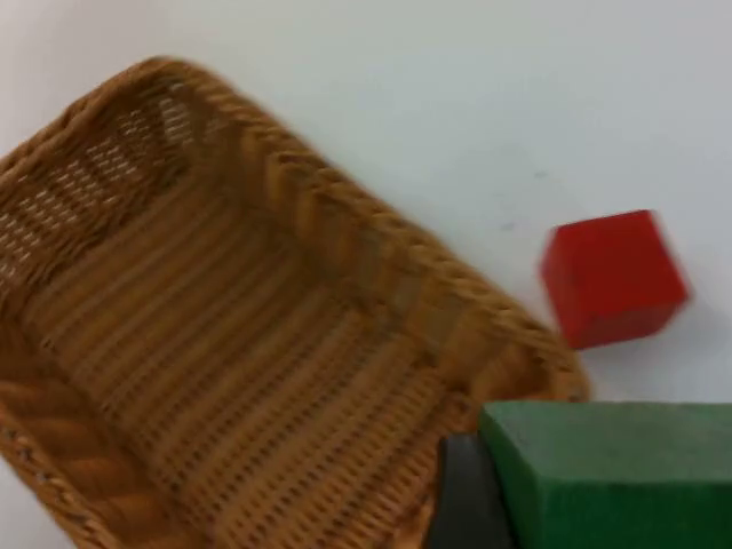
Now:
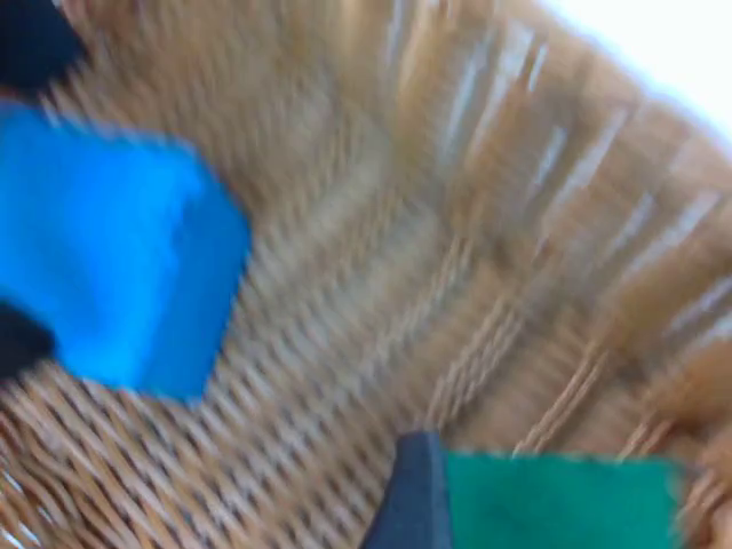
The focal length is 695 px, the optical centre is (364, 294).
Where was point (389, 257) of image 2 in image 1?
[301, 312]
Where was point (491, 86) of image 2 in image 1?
[341, 221]
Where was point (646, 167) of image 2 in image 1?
[407, 254]
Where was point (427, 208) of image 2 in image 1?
[321, 285]
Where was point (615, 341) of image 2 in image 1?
[420, 348]
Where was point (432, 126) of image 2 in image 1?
[320, 242]
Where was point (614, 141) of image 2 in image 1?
[393, 243]
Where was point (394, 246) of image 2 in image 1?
[304, 306]
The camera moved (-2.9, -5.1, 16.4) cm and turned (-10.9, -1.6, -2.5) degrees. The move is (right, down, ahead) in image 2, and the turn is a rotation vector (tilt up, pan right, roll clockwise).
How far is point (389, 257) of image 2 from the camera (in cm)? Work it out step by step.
In image 1: (301, 312)
Lens distortion: small
With the camera's turn undone = (301, 312) rotated by (10.9, 1.6, 2.5) degrees = (322, 176)
Parallax in y = 176 − 257 = -81 px
Pixels from centre = 176 − 294 = -118 px
Depth = (focal length × move down − pixels from centre × move ahead) / parallax = (695 × (-5.1) − (-118) × 16.4) / (-81) = (-3544.5 − (-1935.2)) / (-81) = -1609.3 / (-81) = 19.9 cm
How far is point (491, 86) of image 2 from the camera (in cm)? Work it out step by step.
In image 1: (341, 221)
Lens distortion: small
With the camera's turn undone = (341, 221) rotated by (10.9, 1.6, 2.5) degrees = (366, 82)
Parallax in x = 366 − 491 = -125 px
Pixels from centre = 366 − 364 = 2 px
Depth = (focal length × move right − pixels from centre × move ahead) / parallax = (695 × (-2.9) − 2 × 16.4) / (-125) = (-2015.5 − 32.8) / (-125) = -2048.3 / (-125) = 16.4 cm
